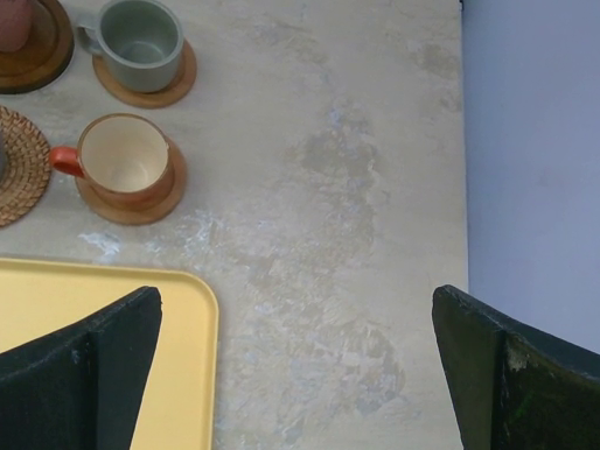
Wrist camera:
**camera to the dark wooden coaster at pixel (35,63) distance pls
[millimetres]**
Approx. 388 millimetres.

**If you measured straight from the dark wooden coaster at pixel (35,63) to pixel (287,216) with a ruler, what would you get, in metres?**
Approx. 0.251 metres.

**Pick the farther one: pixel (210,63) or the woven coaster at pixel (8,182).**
Pixel (210,63).

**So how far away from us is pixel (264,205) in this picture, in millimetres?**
Approx. 425 millimetres.

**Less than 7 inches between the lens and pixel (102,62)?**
Nope.

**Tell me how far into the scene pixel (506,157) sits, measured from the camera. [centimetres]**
Approx. 48.7 centimetres.

